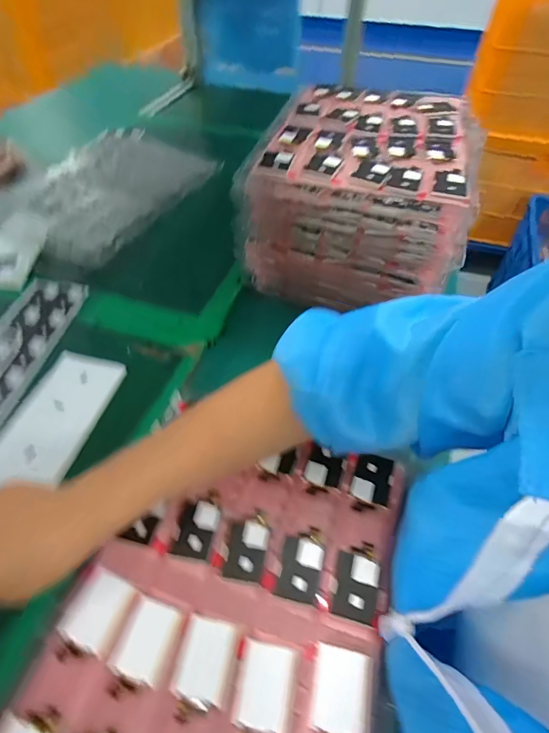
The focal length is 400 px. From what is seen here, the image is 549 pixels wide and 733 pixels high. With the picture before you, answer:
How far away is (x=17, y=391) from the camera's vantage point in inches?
17.63

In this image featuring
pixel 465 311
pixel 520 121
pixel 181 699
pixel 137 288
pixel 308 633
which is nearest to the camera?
pixel 465 311

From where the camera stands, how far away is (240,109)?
1.12 metres

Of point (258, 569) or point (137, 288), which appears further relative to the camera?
point (137, 288)

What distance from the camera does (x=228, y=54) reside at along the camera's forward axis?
1.20 metres

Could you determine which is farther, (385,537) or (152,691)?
(385,537)

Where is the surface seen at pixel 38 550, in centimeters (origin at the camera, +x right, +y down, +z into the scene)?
(-15.0, 11.7, 25.6)

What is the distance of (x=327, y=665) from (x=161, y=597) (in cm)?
13.0

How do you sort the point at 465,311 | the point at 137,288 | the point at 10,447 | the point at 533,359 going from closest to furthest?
the point at 533,359
the point at 465,311
the point at 10,447
the point at 137,288

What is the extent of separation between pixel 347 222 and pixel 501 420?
0.973 ft

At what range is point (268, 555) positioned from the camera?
32.6 cm

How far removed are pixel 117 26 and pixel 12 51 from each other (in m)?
0.36

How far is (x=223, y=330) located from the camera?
0.51m

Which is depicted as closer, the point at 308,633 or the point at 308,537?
the point at 308,633

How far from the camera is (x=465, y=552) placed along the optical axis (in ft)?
0.72

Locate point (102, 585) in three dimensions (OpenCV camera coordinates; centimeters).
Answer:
(-13.9, 17.6, 32.4)

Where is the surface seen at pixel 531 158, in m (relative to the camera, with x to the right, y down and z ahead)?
(0.815, -0.658, 1.279)

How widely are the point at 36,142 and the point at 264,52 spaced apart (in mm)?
755

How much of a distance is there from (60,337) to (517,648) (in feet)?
1.69

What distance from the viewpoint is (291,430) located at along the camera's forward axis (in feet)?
1.06

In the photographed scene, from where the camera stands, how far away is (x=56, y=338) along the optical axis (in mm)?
491

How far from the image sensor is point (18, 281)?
1.766 feet

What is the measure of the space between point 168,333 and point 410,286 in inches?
11.43
